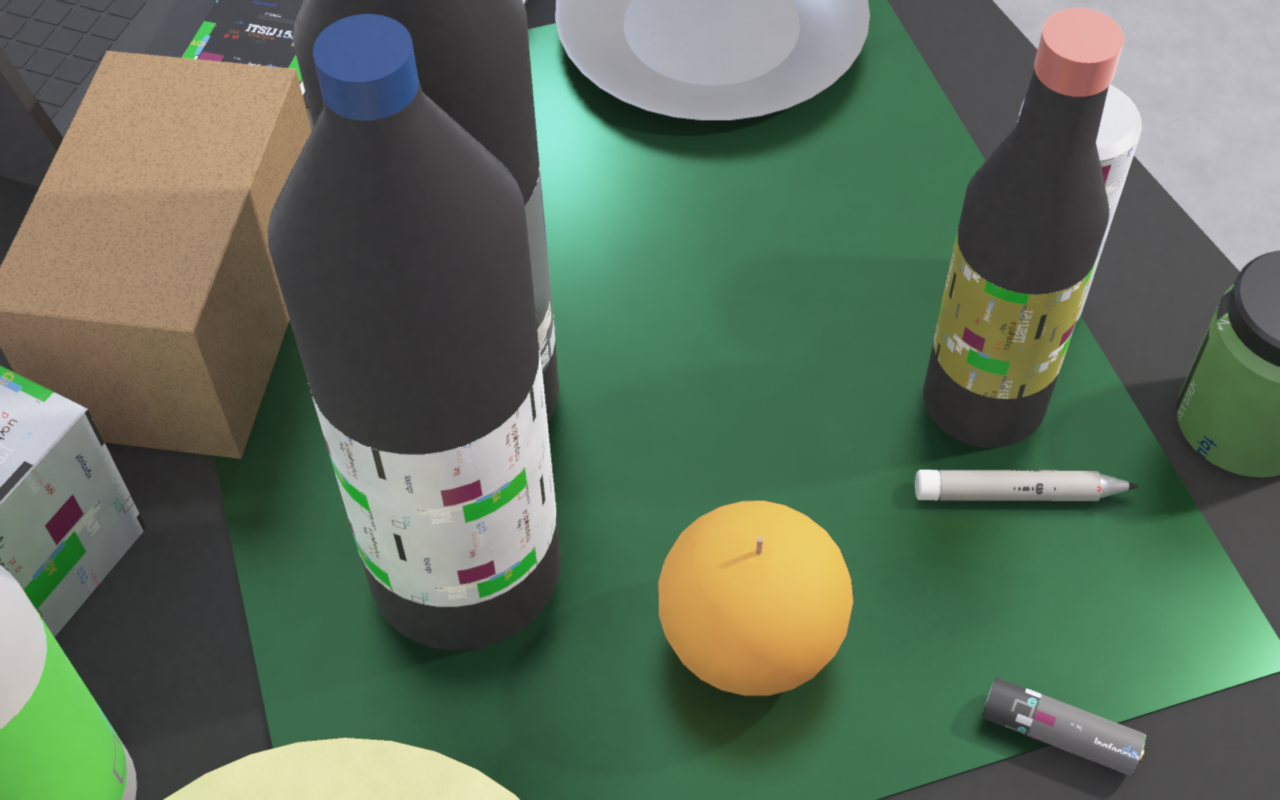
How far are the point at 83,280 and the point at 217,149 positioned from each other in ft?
0.302

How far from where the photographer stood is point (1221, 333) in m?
0.726

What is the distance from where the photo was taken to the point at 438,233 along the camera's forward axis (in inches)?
20.72

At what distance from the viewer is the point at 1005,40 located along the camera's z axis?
950 millimetres

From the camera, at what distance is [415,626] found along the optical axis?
0.713m

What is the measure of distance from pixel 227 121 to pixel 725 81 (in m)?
0.289

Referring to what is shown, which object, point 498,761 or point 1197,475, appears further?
point 1197,475

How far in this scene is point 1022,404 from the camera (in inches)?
29.76

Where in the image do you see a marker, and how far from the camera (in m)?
(1017, 485), 0.755 m

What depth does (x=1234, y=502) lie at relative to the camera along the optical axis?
76.5cm

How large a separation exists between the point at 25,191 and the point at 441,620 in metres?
0.375

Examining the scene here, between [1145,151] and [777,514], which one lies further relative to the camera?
[1145,151]

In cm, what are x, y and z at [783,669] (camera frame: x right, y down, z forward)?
(5.8, 10.9, 66.4)

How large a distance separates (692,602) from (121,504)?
267 millimetres

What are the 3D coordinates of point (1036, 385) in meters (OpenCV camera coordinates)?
(0.181, -0.007, 0.747)

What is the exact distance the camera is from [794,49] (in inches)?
36.96

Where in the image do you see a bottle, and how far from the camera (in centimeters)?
[420,345], 54.6 centimeters

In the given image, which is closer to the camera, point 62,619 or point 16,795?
point 16,795

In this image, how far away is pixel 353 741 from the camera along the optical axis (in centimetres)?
68.0
